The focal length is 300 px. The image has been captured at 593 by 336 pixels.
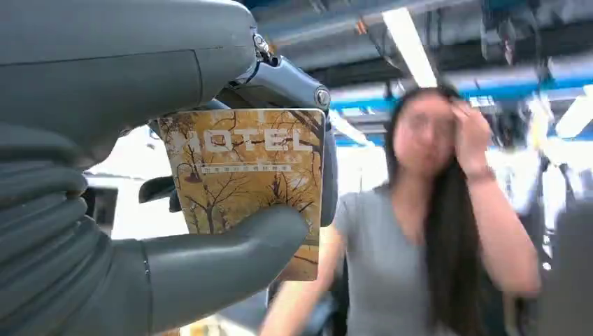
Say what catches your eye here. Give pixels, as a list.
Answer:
- card [249, 182]

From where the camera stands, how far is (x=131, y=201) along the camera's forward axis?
472 millimetres
